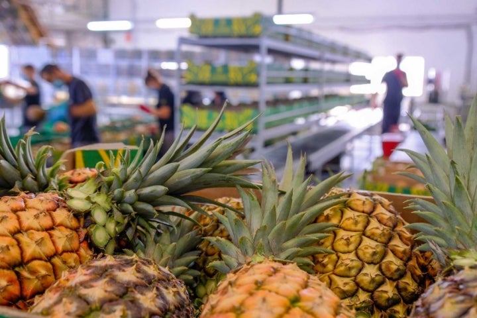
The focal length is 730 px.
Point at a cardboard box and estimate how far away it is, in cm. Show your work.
Location: (95, 154)
Endpoints: (60, 159), (138, 147)
Size in pixels = sqrt((138 - 60)^2 + (159 - 147)^2) = 79 px
Physical size: about 48.1 cm
Depth = focal length * physical size / size in pixels = 730 * 48.1 / 79 = 444.5 cm
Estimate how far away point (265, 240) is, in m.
3.88
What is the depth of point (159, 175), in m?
3.94
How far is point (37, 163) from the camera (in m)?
4.06
